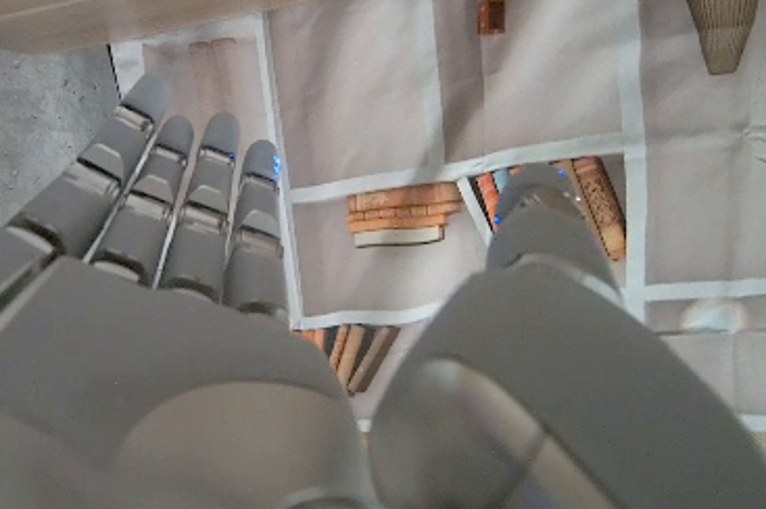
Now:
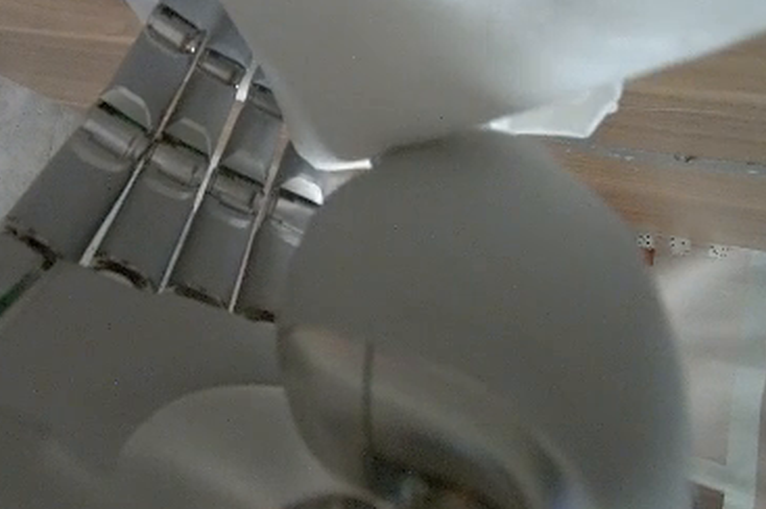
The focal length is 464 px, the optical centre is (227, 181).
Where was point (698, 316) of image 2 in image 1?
[581, 16]
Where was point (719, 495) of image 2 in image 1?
[620, 156]
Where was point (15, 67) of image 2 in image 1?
out of view
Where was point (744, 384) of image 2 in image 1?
[625, 59]
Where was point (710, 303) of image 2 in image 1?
[589, 1]
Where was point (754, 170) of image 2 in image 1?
out of view
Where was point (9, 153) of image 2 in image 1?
out of view
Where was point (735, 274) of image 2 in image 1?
out of view
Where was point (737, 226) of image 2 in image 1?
out of view
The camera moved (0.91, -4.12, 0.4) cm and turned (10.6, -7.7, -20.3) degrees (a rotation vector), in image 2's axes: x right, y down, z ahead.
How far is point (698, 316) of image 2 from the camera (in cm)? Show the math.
Same point in image 1: (581, 16)
Lens distortion: small, but non-square pixels can throw off triangulation
Depth ≈ 42.6 cm
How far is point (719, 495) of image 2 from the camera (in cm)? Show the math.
Same point in image 1: (620, 156)
Lens distortion: small, but non-square pixels can throw off triangulation
Depth ≈ 40.9 cm
